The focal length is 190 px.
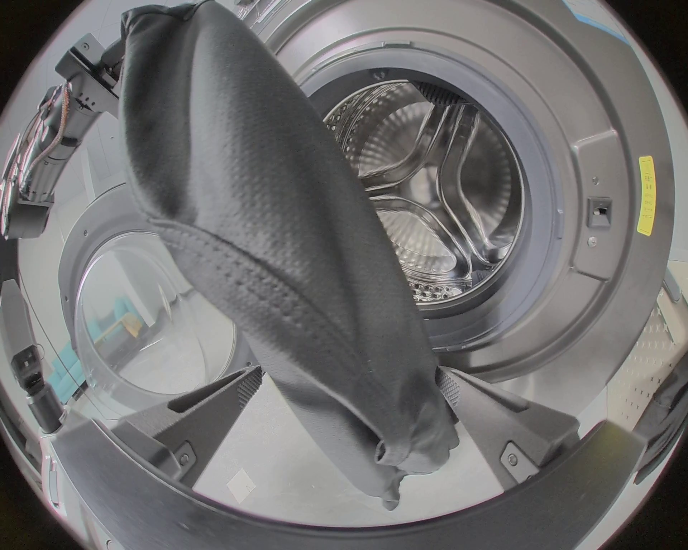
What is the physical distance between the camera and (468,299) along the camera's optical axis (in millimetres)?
216

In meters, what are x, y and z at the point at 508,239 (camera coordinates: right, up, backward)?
(0.370, 0.079, -0.334)

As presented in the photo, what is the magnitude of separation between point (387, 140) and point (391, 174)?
0.081 m

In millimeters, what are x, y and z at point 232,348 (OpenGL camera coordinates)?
(-194, -130, -280)

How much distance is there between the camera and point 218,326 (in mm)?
267

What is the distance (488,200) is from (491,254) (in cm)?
12.8

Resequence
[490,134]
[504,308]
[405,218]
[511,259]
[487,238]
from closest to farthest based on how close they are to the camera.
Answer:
[504,308] < [511,259] < [490,134] < [487,238] < [405,218]

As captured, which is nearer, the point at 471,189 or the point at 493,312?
the point at 493,312

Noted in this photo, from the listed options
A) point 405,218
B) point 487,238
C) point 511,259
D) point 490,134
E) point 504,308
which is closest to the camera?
point 504,308

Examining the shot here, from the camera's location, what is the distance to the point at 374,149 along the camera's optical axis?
1.302 feet

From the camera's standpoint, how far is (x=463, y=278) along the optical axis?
43.7 cm

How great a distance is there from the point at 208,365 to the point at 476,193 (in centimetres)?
62.2

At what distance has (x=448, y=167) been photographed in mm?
316

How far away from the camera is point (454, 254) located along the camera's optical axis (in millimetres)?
423

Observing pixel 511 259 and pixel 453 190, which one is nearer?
pixel 511 259

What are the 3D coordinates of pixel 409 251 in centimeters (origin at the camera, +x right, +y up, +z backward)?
(17.6, 6.1, -49.3)

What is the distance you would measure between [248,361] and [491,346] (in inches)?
14.51

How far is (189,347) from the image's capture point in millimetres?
255

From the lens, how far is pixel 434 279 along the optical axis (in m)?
0.483

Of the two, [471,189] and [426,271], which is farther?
[426,271]

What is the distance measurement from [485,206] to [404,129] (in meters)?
0.240

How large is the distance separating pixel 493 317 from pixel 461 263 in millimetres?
328

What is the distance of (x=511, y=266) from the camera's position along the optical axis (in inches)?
6.10
